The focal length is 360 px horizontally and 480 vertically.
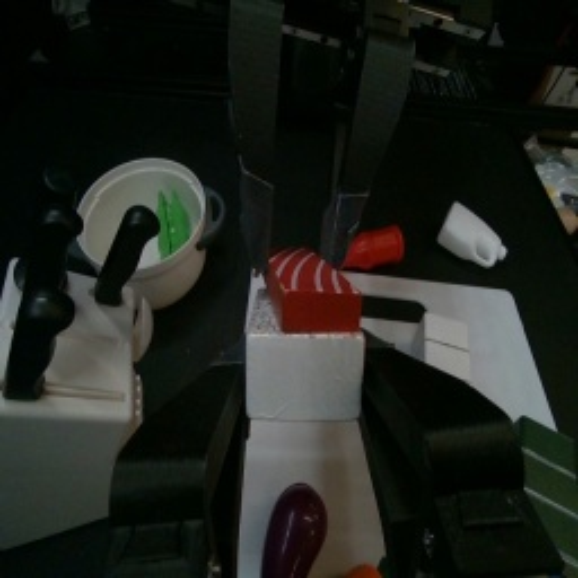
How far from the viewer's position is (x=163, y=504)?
2.71 inches

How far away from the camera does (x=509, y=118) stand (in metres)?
0.530

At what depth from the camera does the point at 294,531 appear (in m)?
0.217

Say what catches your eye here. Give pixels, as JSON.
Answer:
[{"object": "white bowl", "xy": [170, 283]}]

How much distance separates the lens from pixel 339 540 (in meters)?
0.245

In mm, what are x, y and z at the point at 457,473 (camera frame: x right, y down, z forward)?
(34, 28, 72)

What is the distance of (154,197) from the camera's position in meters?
0.333

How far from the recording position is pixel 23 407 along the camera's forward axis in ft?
0.502

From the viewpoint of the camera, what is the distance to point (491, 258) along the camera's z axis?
14.59 inches

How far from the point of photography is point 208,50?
0.521m

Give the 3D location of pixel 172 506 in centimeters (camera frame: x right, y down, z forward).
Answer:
(-2.3, 3.2, 6.9)
